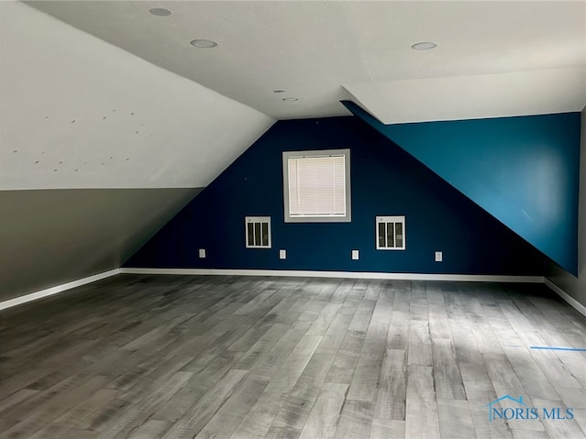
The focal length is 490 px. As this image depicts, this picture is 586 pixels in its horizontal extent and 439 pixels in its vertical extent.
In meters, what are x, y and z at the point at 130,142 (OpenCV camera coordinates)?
(-1.34, -0.63, 4.01)

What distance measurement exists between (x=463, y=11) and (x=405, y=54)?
2.64 feet

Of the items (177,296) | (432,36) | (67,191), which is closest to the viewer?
(432,36)

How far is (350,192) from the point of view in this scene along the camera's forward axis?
6219 mm

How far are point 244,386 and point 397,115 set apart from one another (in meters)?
3.01

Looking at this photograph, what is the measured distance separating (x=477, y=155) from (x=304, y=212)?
2.37 meters

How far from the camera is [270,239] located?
6.55 meters

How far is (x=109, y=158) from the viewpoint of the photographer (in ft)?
13.1

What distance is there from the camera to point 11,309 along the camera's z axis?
492cm

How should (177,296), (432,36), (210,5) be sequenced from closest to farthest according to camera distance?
1. (210,5)
2. (432,36)
3. (177,296)

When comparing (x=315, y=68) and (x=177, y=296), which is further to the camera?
(x=177, y=296)

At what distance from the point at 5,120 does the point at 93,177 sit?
135cm

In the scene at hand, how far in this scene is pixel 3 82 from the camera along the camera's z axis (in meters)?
2.56

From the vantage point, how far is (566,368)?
3179 mm

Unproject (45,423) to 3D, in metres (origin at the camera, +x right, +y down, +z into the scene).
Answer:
(-1.32, 1.09, 2.59)

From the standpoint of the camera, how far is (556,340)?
375 cm

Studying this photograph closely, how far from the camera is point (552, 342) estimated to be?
3705 millimetres

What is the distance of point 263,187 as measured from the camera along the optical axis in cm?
652

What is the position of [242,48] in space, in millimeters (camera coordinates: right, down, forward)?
(-311, -1058, 3009)

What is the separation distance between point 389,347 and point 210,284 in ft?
9.82

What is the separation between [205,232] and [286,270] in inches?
49.1

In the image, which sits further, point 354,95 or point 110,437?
point 354,95

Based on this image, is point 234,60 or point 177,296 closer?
point 234,60
